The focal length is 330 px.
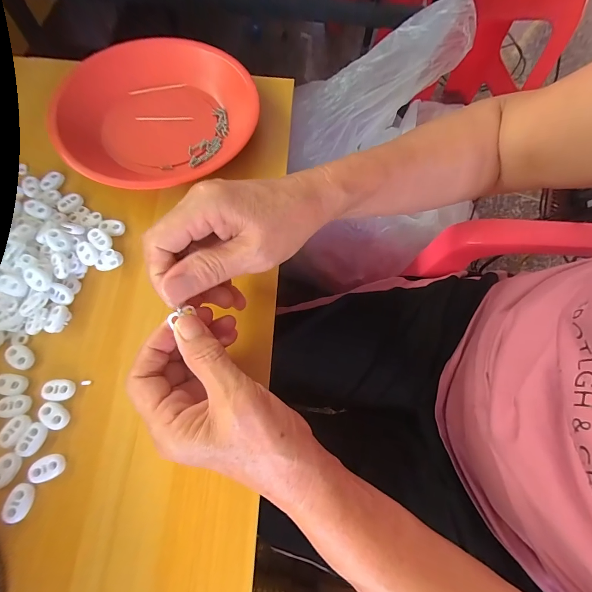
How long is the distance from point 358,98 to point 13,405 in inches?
19.92

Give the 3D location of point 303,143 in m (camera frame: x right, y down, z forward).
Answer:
(0.011, -0.225, 0.482)

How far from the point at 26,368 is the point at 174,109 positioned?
0.939 ft

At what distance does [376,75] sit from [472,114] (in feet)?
0.710

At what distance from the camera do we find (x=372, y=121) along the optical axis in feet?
1.656

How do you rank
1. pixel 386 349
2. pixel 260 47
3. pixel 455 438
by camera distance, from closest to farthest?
pixel 455 438
pixel 386 349
pixel 260 47

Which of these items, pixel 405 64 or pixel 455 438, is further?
pixel 405 64

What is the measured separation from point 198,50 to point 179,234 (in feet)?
0.925

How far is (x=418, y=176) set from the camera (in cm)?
26.9

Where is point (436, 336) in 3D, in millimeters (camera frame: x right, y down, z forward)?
(171, 50, 397)

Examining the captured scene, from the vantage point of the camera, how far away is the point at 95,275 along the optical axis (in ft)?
0.912

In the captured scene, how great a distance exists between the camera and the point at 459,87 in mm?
1075

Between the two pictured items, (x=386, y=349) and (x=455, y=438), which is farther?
(x=386, y=349)

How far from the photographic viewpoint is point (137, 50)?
0.353 m

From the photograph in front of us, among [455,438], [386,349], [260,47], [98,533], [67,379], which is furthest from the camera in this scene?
[260,47]

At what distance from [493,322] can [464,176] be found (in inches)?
5.83

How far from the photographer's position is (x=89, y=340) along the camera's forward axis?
0.852 ft

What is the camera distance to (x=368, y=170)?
23.8 centimetres

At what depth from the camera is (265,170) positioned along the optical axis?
0.350 meters

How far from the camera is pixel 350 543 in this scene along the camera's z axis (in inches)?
7.23

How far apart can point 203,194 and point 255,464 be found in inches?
6.14

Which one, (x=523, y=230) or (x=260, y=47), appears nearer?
(x=523, y=230)

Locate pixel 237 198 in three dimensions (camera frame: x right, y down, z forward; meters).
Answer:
(-0.035, -0.059, 0.195)
